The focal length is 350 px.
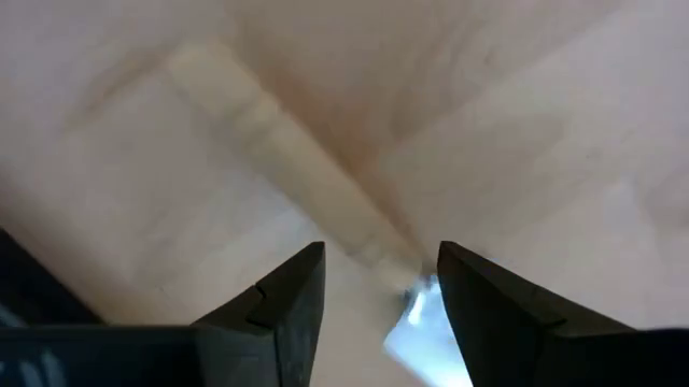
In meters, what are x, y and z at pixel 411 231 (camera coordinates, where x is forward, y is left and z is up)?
(0.124, -0.023, -0.013)

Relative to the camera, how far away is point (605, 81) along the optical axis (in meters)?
0.100

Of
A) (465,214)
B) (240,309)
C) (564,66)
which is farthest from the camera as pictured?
(465,214)

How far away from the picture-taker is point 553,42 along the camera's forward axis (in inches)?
3.82

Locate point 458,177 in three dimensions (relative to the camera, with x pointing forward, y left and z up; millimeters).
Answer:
(115, -37, 6)

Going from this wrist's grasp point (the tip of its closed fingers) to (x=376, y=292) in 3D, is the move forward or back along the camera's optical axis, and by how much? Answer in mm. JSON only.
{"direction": "forward", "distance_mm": 25}

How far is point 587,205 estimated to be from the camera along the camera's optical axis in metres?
0.116

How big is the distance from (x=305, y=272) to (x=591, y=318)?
0.057 metres

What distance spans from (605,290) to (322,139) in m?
0.118

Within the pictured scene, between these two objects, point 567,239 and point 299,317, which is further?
point 567,239

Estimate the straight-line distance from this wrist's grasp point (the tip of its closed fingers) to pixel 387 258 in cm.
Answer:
1.6

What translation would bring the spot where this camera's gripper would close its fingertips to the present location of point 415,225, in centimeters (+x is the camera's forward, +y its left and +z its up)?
(1.4, -1.4, 0.8)

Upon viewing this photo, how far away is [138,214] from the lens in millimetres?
130

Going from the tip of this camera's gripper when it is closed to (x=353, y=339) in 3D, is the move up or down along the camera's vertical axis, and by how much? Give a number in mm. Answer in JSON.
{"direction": "down", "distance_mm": 41}

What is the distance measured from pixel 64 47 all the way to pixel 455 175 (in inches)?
5.10

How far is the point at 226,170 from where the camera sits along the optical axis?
120 mm

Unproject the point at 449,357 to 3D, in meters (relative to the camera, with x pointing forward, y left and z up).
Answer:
(0.140, -0.042, -0.065)

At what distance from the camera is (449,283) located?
0.095 meters

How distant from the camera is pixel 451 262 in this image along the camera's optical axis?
0.305ft

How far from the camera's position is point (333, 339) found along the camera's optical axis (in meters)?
0.147

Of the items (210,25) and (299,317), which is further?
(210,25)

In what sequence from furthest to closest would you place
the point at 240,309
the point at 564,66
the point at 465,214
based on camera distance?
the point at 465,214, the point at 564,66, the point at 240,309

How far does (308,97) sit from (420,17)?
3.9 cm

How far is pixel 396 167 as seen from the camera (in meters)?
0.115

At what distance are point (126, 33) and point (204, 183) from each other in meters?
0.051

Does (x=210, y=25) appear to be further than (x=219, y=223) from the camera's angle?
No
